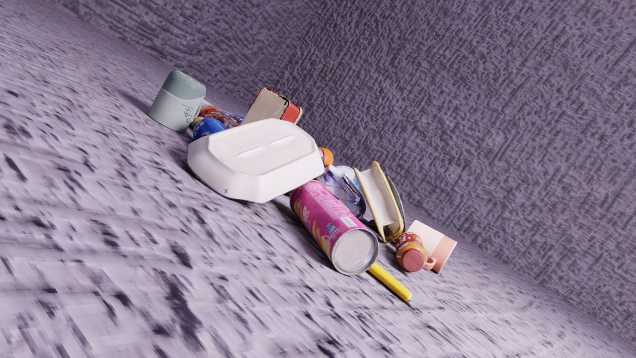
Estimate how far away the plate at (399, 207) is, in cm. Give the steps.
Endpoints: (387, 175), (403, 232)
Actual size: about 14.4 cm
Apparent size = sqrt((403 - 387)^2 + (232 - 175)^2) = 59 px
Focal length: about 460 px
Distance from the camera = focal length * actual size / apparent size = 460 * 14.4 / 59 = 112.3 cm
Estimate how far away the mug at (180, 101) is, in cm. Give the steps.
Endpoints: (191, 77), (165, 126)
Actual size: about 11.6 cm
Apparent size = sqrt((191 - 165)^2 + (126 - 77)^2) = 55 px
Distance from the camera = focal length * actual size / apparent size = 460 * 11.6 / 55 = 97.0 cm
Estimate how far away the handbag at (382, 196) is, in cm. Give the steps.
Endpoints: (371, 164), (398, 236)
Actual size: about 17.5 cm
Apparent size = sqrt((398 - 371)^2 + (236 - 164)^2) = 77 px
Distance from the camera = focal length * actual size / apparent size = 460 * 17.5 / 77 = 104.5 cm
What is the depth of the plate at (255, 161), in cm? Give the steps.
Endpoints: (196, 175), (313, 139)
Actual size: about 20.2 cm
Apparent size = sqrt((313 - 196)^2 + (175 - 139)^2) = 122 px
Distance from the camera = focal length * actual size / apparent size = 460 * 20.2 / 122 = 76.2 cm
